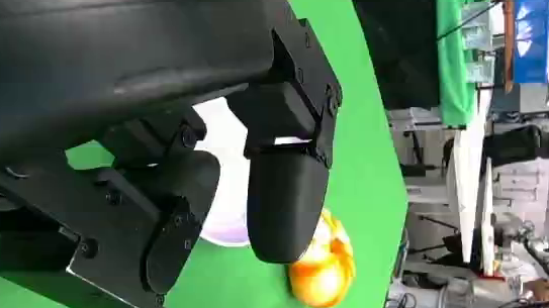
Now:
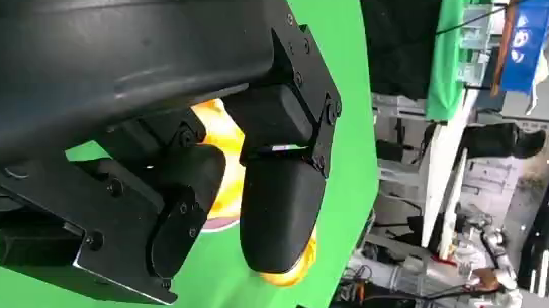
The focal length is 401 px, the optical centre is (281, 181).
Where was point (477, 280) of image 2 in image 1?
[530, 293]
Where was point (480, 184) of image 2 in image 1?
[511, 195]
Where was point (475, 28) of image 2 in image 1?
[476, 26]
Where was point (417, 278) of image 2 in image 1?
[465, 300]
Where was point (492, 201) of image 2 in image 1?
[527, 210]
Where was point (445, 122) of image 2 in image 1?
[464, 126]
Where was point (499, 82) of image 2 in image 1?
[512, 77]
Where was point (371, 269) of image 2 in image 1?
[415, 297]
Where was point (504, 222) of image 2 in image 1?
[544, 231]
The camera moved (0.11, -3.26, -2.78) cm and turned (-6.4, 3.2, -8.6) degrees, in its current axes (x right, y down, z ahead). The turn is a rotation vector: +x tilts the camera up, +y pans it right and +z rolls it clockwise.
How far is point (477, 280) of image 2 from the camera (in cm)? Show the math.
In image 1: (530, 293)
Lens distortion: small
With the camera's turn undone = (530, 293) rotated by (6.4, -3.2, 8.6) degrees = (479, 275)
Parallax in y = 275 - 280 = -5 px, too small to triangulate
Estimated depth ≈ 255.3 cm
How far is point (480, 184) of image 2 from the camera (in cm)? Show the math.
In image 1: (511, 195)
Lens distortion: small
With the camera's turn undone = (511, 195) rotated by (6.4, -3.2, 8.6) degrees = (481, 182)
Parallax in y = 182 - 184 = -2 px, too small to triangulate
Estimated depth ≈ 437.5 cm
